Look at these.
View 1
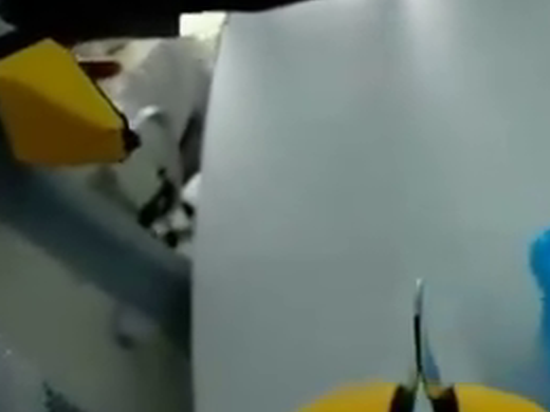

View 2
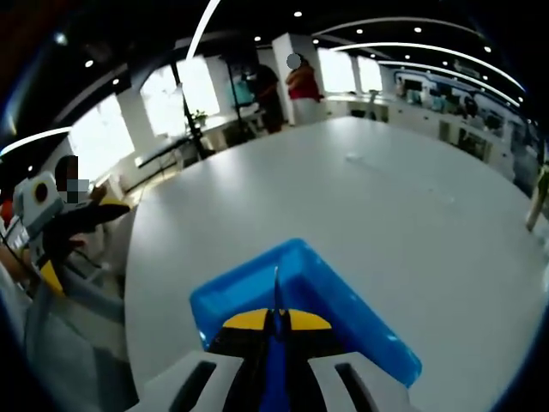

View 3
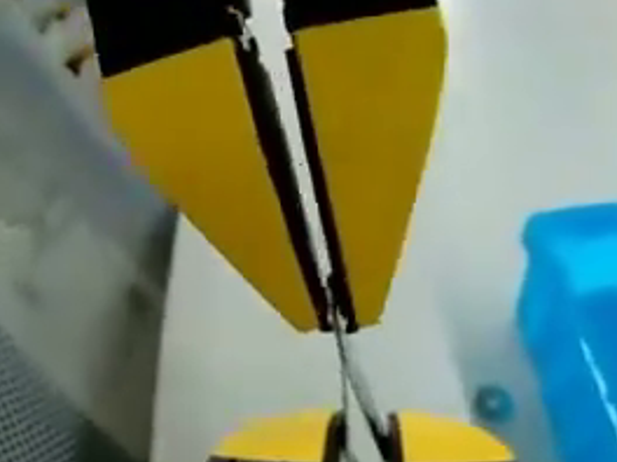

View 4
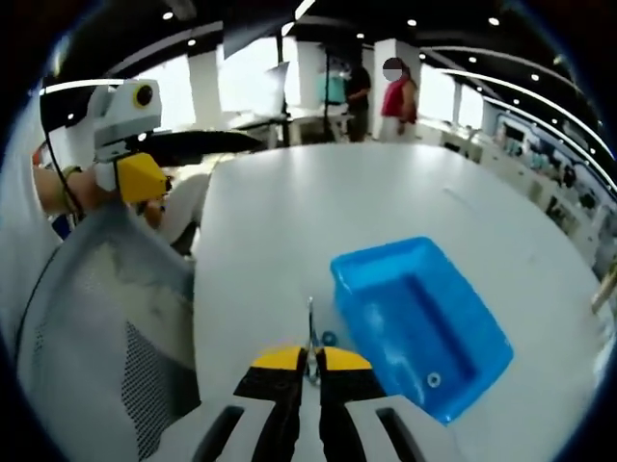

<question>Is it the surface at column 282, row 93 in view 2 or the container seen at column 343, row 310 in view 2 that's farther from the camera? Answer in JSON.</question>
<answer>{"estimate": "surface at column 282, row 93 in view 2"}</answer>
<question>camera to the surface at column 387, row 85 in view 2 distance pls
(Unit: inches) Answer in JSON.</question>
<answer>{"estimate_in": 149.7}</answer>
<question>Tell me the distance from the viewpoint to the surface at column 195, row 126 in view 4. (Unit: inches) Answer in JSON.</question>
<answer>{"estimate_in": 116.4}</answer>
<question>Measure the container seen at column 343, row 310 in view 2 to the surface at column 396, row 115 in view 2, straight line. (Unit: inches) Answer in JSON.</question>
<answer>{"estimate_in": 103.1}</answer>
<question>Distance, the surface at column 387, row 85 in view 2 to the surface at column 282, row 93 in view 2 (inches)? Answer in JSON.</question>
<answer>{"estimate_in": 150.3}</answer>
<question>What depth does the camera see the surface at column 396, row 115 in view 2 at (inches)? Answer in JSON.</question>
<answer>{"estimate_in": 66.9}</answer>
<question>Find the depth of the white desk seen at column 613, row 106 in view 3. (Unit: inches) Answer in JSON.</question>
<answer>{"estimate_in": 13.0}</answer>
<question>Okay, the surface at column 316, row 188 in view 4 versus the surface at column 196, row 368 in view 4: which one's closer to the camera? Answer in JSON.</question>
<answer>{"estimate": "surface at column 196, row 368 in view 4"}</answer>
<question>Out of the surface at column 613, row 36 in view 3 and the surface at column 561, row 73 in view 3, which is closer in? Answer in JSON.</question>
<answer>{"estimate": "surface at column 561, row 73 in view 3"}</answer>
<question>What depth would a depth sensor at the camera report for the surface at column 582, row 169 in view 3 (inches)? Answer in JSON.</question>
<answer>{"estimate_in": 10.9}</answer>
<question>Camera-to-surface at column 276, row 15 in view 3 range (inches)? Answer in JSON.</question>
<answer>{"estimate_in": 19.9}</answer>
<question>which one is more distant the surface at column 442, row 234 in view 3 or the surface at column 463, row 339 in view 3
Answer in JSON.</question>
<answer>{"estimate": "surface at column 442, row 234 in view 3"}</answer>
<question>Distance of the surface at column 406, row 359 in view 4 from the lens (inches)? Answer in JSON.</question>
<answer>{"estimate_in": 6.1}</answer>
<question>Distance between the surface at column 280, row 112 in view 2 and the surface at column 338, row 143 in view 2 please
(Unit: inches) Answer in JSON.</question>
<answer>{"estimate_in": 81.5}</answer>
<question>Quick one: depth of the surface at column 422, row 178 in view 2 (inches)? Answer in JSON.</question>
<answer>{"estimate_in": 12.3}</answer>
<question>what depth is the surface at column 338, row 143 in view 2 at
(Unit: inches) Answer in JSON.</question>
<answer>{"estimate_in": 21.0}</answer>
